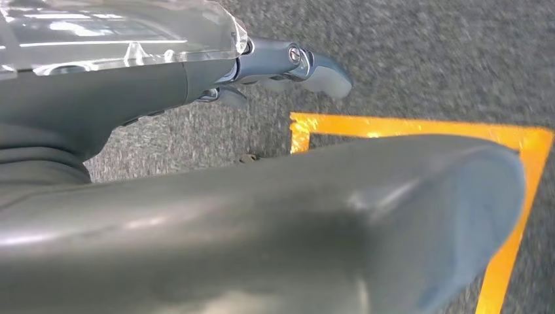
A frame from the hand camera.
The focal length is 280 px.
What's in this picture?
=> A close view of dark grey robot hand parts, with clear plastic at the upper left, over a grey carpet marked with orange tape.
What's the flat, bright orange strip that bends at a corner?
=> It's tape stuck on the carpet.
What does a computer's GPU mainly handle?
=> Graphics and parallel computation.
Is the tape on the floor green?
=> No, it's orange.
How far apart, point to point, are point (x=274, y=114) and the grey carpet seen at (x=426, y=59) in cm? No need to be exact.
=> Just about 13 centimetres.
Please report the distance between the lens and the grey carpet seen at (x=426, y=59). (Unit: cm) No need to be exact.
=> Roughly 21 centimetres from the viewpoint.
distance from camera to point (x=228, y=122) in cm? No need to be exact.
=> It's roughly 27 centimetres from the lens.
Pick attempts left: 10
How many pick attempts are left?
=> There are 10 pick attempts left.
